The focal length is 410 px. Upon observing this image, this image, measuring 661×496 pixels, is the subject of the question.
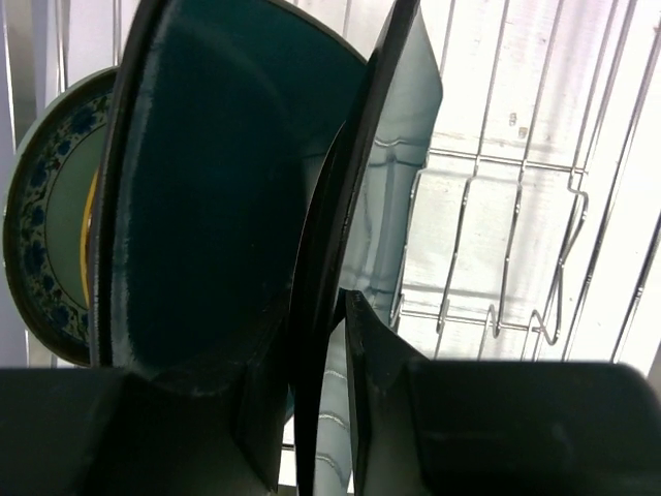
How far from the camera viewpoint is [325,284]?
0.336 feet

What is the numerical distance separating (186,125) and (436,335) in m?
0.25

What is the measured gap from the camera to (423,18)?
0.25 meters

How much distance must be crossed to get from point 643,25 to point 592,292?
177 mm

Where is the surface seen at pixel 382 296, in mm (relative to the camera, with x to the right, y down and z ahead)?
(33, 29, 275)

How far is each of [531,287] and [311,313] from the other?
0.791ft

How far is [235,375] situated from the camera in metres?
0.07

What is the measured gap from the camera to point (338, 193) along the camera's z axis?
98mm

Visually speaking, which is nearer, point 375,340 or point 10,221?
point 375,340

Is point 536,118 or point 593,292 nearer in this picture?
point 536,118

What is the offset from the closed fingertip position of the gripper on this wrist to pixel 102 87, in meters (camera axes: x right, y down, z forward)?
(-0.095, -0.089, 0.025)

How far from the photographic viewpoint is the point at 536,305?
0.30m

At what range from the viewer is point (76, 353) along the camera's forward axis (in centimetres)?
18.2

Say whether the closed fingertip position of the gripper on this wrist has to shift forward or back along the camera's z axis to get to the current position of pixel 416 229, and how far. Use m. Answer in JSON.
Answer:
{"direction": "forward", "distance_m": 0.135}

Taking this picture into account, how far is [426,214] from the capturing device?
0.28 m

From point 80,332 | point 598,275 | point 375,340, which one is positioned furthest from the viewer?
point 598,275

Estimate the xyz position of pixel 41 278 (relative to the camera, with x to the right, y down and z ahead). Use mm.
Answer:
(-125, 11, 171)

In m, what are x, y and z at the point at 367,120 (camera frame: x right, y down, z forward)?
(0.008, -0.032, 0.096)

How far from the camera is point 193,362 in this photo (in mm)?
83

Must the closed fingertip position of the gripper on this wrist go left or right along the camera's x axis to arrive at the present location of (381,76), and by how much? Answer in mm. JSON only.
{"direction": "right", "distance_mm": 17}

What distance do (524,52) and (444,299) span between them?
0.562 ft

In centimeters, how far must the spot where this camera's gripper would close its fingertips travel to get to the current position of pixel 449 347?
19.1

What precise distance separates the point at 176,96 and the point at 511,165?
23.5cm

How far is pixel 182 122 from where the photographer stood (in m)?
0.10

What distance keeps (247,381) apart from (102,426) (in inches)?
1.62

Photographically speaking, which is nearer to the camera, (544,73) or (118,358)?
(118,358)

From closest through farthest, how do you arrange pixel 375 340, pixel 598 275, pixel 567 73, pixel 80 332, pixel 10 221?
pixel 375 340, pixel 10 221, pixel 80 332, pixel 567 73, pixel 598 275
